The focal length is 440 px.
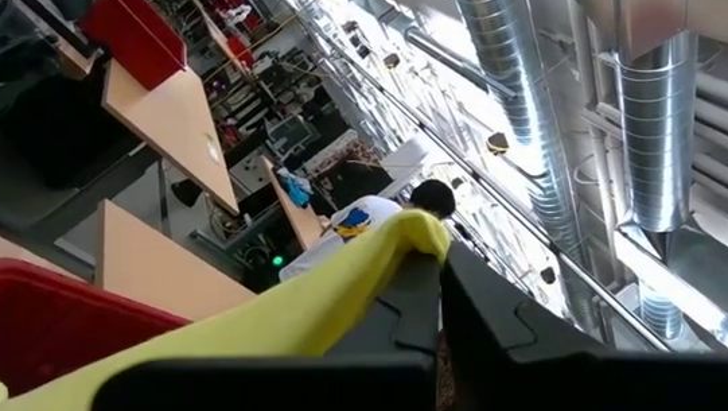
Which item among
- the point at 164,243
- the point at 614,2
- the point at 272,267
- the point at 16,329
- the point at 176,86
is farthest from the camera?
the point at 272,267

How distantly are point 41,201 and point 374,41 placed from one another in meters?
4.09

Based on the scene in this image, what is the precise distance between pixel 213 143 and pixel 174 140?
0.54 m

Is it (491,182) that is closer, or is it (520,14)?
(520,14)

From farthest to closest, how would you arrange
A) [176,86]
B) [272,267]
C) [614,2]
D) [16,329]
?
[272,267]
[176,86]
[614,2]
[16,329]

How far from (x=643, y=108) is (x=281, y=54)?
4.29 meters

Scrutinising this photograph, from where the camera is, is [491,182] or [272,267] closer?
[272,267]

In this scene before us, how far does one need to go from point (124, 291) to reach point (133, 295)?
2.8 cm

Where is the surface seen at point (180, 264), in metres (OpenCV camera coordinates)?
(-0.533, 0.172, 1.306)

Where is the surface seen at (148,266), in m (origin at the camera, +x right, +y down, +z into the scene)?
(-0.552, 0.155, 1.152)

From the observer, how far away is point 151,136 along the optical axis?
1853 millimetres

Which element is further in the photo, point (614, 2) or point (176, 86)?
point (176, 86)

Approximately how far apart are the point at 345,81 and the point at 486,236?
8.351ft

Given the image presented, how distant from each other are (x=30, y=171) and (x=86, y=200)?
1.951ft

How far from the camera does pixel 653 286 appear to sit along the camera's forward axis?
296.1 cm

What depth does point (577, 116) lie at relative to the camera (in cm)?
351.4

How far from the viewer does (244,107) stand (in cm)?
497.8

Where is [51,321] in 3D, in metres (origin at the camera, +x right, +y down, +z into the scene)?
(-0.419, 0.155, 0.609)

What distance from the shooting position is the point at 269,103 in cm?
500.7

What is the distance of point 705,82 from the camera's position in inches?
80.41

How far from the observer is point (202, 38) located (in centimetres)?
490.0

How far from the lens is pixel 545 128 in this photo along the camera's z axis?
3.76m

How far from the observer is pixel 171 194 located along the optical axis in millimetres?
3846
